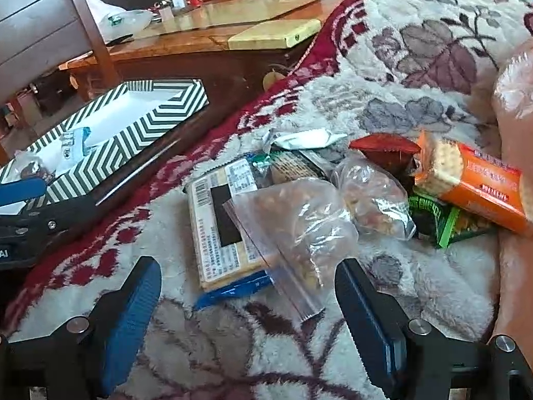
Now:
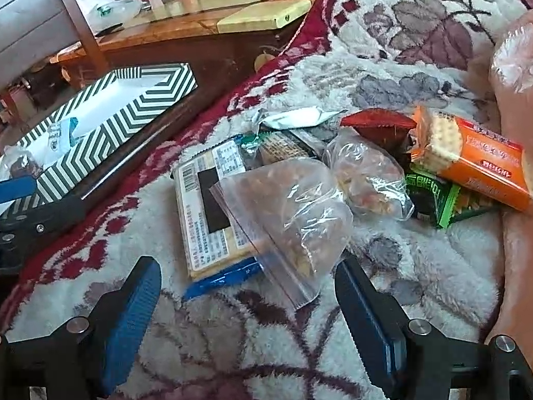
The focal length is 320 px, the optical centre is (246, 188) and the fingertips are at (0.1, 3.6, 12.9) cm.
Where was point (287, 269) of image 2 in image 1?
[296, 283]
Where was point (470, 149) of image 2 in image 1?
[470, 174]
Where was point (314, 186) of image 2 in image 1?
[324, 206]
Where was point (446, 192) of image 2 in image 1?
[446, 214]
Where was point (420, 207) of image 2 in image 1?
[421, 228]
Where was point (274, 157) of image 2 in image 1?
[284, 176]
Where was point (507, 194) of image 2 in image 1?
[504, 217]
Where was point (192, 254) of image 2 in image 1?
[204, 266]
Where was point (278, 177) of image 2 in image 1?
[289, 196]
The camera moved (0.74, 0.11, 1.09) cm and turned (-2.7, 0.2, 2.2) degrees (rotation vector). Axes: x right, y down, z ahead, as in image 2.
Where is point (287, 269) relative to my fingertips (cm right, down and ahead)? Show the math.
Match in image 1: (296, 283)
Lens distortion: too large to triangulate
Depth ≈ 16.6 cm
Right of the camera = (x - centre x) × depth / focal length = (287 - 246) × 16.6 / 320 = 2.1 cm
Down from the camera = (y - centre y) × depth / focal length = (269 - 188) × 16.6 / 320 = 4.2 cm
Offset = (right, down, depth) - fingertips = (2.1, 4.2, 16.6) - (0.1, 3.6, 12.9) = (2.0, 0.6, 3.7) cm
Between the fingers? no
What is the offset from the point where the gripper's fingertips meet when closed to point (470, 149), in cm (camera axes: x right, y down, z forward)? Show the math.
Match in image 1: (470, 174)
Lens distortion: too large to triangulate
Depth ≈ 17.2 cm
Right of the camera ≈ 14.8 cm
Down from the camera ≈ -2.5 cm
Offset = (right, down, depth) - fingertips = (14.8, -2.5, 17.2) - (0.1, 3.6, 12.9) = (14.7, -6.1, 4.3) cm
Between the fingers? no
